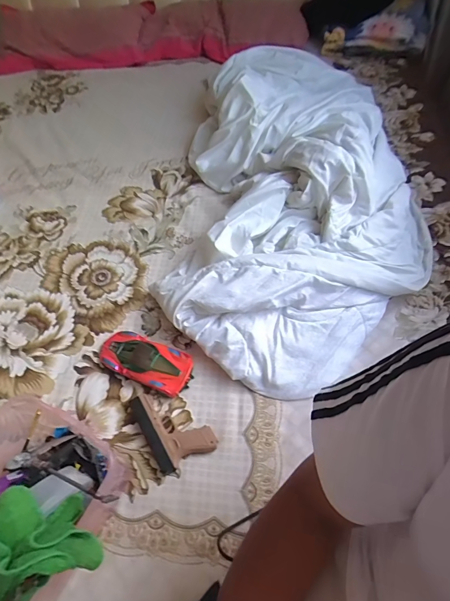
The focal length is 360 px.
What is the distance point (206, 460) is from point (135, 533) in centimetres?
14.7

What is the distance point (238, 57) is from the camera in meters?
0.945

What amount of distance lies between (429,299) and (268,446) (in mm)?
426

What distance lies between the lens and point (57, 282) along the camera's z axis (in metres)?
0.811

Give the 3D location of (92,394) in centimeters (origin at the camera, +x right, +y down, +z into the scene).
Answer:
(-24.4, 17.3, 65.8)

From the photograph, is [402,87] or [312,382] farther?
[402,87]

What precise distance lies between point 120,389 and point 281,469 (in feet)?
1.050

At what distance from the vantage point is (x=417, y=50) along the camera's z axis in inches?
42.13

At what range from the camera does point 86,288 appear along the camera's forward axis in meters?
0.792

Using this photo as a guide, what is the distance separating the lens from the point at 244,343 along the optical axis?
0.631 m

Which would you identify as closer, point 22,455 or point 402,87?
point 22,455

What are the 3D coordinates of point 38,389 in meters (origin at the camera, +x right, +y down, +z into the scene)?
(-0.354, 0.168, 0.676)

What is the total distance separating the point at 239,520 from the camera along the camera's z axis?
53.9 cm

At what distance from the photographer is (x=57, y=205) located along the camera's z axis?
3.062 ft

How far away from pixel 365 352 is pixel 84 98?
3.868ft

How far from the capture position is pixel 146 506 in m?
0.561

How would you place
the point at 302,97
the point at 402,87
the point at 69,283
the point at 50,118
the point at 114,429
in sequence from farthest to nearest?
the point at 50,118
the point at 402,87
the point at 302,97
the point at 69,283
the point at 114,429

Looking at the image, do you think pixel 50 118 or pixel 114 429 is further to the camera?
pixel 50 118

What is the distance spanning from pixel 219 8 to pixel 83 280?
1028 mm

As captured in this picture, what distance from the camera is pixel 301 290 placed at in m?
0.631

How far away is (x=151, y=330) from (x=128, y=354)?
67 millimetres

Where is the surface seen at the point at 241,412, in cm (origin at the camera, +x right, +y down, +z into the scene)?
(2.9, 19.7, 62.5)

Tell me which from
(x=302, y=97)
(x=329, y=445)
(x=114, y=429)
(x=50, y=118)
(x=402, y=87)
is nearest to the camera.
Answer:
(x=329, y=445)
